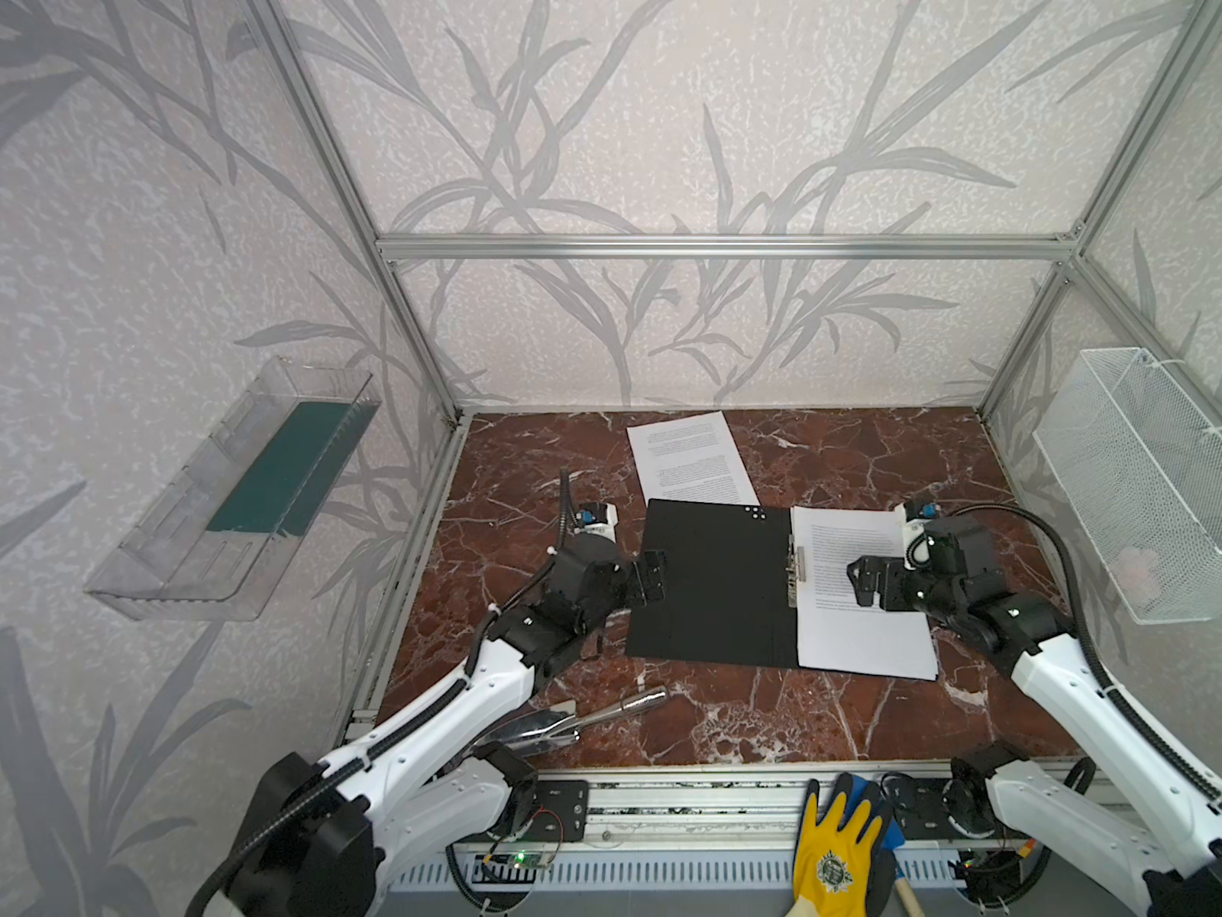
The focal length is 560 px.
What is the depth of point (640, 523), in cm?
105.7
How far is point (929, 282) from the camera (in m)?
1.053
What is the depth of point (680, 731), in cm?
82.8
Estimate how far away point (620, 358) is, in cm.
118.2
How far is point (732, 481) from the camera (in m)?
1.118
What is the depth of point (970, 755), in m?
0.686
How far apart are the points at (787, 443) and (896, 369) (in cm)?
28.8
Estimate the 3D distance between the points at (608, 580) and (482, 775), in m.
0.254
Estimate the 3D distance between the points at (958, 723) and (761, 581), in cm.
35.8
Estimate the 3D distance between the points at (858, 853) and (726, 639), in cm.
32.8
